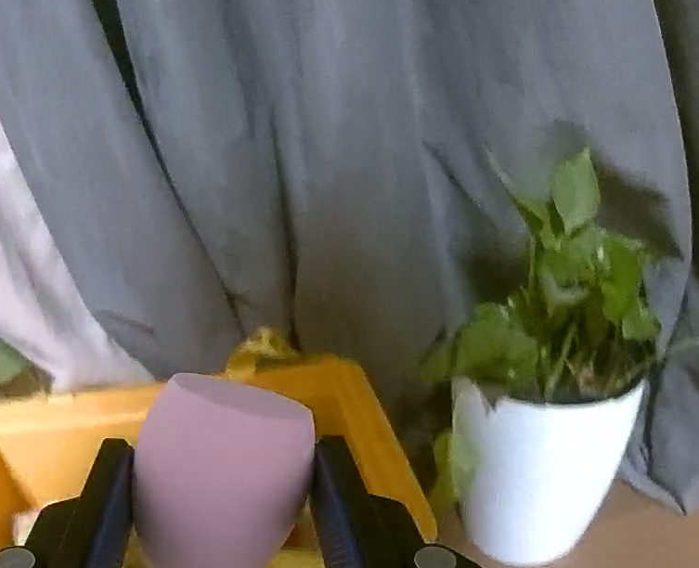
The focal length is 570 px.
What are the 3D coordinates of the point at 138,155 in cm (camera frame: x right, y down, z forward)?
(-14.3, -9.1, 37.1)

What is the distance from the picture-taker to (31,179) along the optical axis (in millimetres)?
445

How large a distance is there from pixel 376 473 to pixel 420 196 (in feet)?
0.66

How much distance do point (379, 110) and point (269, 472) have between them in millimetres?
299

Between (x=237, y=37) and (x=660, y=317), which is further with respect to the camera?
(x=660, y=317)

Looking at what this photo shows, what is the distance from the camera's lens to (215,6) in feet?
1.18

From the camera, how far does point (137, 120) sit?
1.197ft

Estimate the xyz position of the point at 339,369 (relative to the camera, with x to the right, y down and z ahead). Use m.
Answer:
(-0.006, 0.059, 0.392)

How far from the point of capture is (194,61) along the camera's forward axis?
364mm

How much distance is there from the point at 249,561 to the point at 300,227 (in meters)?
0.32

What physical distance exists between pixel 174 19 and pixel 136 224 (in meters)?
0.15

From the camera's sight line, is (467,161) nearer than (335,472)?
No

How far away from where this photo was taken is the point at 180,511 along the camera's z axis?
99 mm

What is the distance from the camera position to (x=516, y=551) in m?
0.38

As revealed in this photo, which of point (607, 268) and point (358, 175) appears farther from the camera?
point (358, 175)

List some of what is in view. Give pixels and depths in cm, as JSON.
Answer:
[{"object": "green plant", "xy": [576, 289], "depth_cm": 30.0}, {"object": "crate", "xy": [385, 452], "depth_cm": 29.9}, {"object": "pink egg-shaped sponge", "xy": [218, 484], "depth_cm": 10.1}]

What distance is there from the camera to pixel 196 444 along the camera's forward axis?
0.336ft

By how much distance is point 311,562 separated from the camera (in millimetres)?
217
